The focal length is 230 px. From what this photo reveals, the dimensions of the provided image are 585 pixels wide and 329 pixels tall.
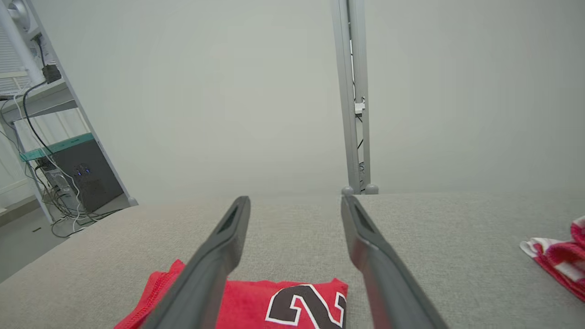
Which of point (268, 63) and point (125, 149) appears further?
point (125, 149)

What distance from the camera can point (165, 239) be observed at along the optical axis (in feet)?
1.332

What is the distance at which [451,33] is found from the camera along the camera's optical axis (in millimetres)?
498

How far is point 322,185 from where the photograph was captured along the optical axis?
29.33 inches

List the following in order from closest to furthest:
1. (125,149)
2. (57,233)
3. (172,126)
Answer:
(172,126) → (125,149) → (57,233)

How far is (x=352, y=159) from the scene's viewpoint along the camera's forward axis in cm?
68.5

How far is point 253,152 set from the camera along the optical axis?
758 millimetres

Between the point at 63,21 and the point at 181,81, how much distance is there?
1.506 ft

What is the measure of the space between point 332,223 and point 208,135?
1.944ft

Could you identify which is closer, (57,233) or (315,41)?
(315,41)

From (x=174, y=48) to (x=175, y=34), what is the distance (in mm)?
37

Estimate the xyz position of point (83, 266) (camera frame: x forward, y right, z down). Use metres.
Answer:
(0.377, -0.358, 0.145)

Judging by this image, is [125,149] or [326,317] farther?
[125,149]

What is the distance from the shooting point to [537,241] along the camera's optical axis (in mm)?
226

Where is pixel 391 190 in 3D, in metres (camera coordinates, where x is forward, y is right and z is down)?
(0.694, 0.310, 0.024)

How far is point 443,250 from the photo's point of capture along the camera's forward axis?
0.258 m

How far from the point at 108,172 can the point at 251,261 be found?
1.517 m

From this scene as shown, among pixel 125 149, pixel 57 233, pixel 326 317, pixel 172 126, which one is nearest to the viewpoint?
pixel 326 317

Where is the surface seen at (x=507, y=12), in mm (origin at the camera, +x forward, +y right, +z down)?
(450, 463, -365)

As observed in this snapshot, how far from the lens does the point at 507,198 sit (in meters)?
0.342

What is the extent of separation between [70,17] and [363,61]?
0.939 m

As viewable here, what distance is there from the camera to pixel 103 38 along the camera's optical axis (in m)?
0.701

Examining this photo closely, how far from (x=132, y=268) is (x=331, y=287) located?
0.310m
